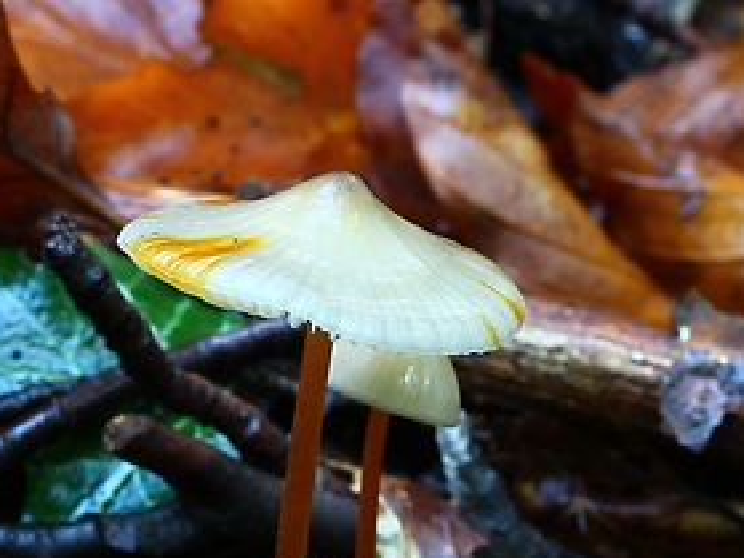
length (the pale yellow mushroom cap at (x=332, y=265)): 1.5 in
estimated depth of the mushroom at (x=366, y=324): 8.5 in
